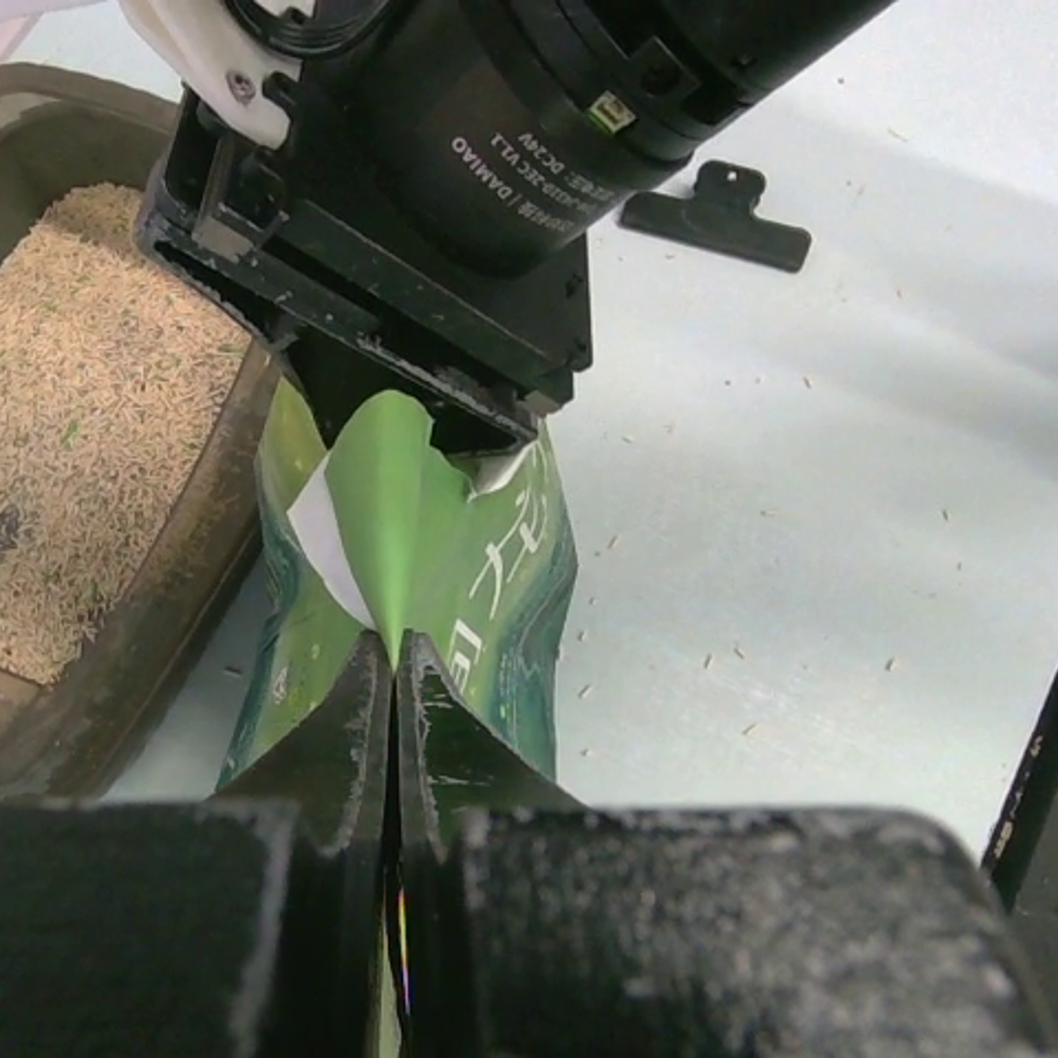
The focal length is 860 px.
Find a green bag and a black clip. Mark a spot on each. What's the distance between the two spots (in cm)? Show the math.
Green bag: at (393, 538), depth: about 14.8 cm
Black clip: at (717, 221), depth: about 46.9 cm
Offset in the image plane: about 24.5 cm
Depth offset = 46.9 - 14.8 = 32.1 cm
Distance = sqrt(offset in the image plane^2 + depth offset^2) = sqrt(24.5^2 + 32.1^2) = 40.4 cm
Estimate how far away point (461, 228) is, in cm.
16.2
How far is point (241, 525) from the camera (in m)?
0.38
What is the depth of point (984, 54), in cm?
48.9
